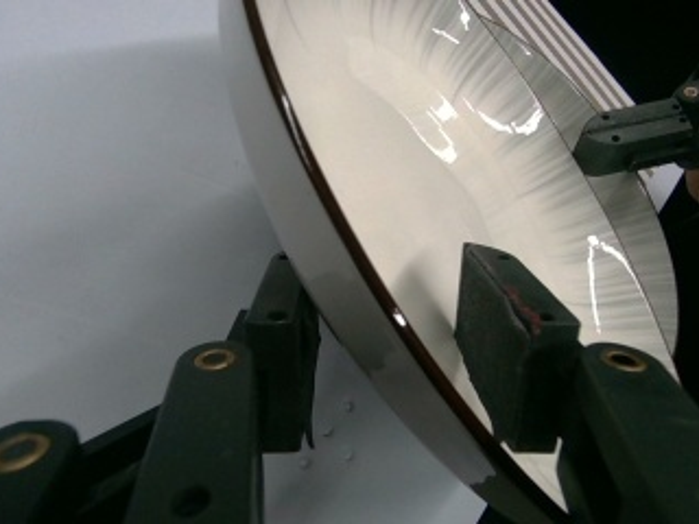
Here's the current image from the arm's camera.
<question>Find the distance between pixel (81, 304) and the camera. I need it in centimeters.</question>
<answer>12.4cm</answer>
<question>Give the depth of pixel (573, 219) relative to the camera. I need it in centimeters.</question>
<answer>21.3cm</answer>
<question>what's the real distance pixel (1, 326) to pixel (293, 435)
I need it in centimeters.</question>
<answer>8.4cm</answer>
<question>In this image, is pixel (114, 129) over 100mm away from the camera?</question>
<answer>Yes</answer>
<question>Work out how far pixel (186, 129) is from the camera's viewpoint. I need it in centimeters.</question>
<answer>16.5cm</answer>
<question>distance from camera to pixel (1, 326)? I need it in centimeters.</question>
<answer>11.3cm</answer>
